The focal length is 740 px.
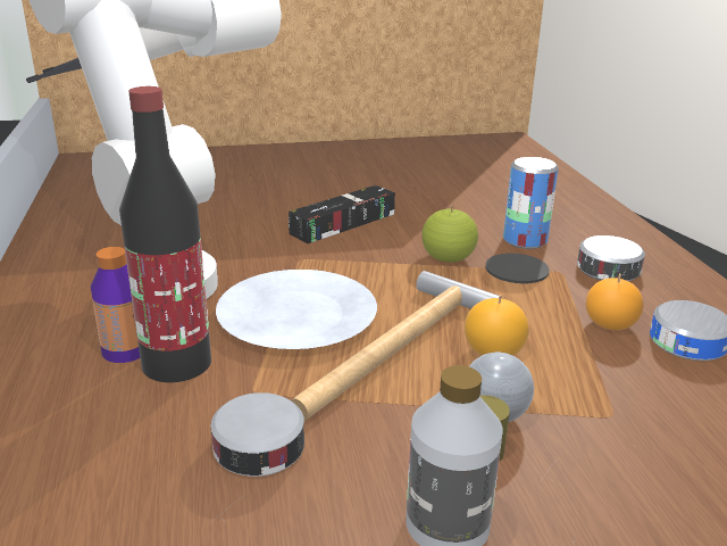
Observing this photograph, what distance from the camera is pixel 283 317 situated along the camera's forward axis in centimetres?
89.5

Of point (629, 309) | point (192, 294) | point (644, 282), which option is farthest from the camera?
point (644, 282)

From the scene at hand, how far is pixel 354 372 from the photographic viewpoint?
767mm

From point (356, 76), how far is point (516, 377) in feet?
3.190

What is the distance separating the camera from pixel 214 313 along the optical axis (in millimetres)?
910

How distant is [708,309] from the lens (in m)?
0.870

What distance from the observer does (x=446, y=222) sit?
1010 millimetres

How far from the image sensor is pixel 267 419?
67.2 centimetres

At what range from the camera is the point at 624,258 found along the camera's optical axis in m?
0.989

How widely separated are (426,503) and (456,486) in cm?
3.3

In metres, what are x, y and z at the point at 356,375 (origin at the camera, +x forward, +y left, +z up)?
(0.767, 0.008, -0.107)

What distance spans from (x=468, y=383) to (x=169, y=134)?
0.517 meters

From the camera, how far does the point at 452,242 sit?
1.006 meters

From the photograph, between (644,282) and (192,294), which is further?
(644,282)

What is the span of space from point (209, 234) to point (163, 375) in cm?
38.5

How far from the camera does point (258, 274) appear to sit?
1.005 metres

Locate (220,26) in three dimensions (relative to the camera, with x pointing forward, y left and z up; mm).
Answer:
(964, 187, 323)

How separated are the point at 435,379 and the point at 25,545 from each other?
420 mm

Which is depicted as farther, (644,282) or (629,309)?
(644,282)

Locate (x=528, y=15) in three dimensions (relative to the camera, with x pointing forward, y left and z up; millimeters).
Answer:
(1530, -340, 530)

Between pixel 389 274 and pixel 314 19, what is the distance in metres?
0.676

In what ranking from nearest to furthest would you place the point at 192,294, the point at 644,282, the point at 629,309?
the point at 192,294 → the point at 629,309 → the point at 644,282
